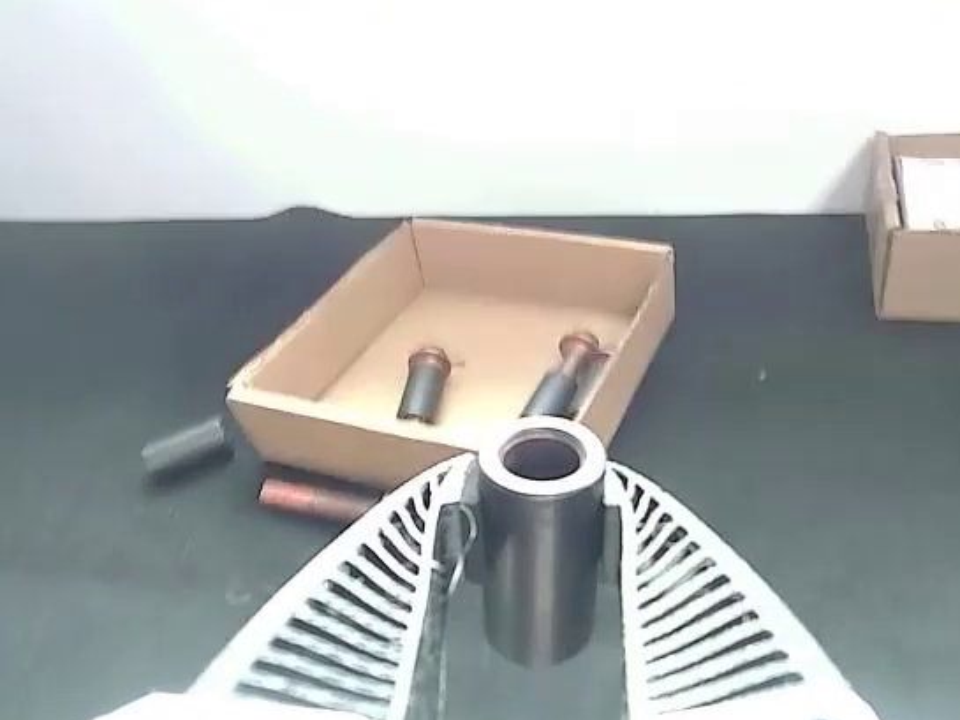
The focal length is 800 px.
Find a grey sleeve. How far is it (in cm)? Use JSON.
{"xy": [541, 541], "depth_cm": 12.2}
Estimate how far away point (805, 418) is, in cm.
35.6
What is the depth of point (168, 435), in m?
0.37
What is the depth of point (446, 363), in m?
0.40
